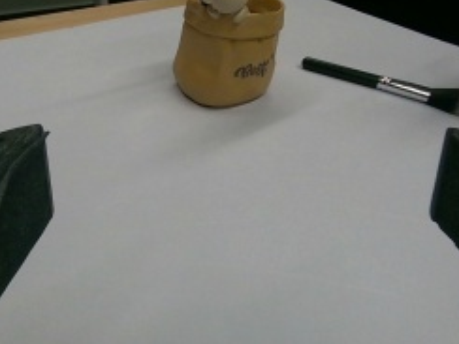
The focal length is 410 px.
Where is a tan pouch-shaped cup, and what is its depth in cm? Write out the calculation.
Pixel: (230, 51)
Endpoints: (182, 22), (282, 26)
Size in pixels = √((282 − 182)² + (26 − 22)²) = 100 px
True size ≈ 7.7 cm
Depth = focal length × true size / size in pixels = 410 × 7.7 / 100 = 31.6 cm
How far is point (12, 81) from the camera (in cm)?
33.2
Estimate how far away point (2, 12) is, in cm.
161.8
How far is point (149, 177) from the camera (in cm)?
25.5
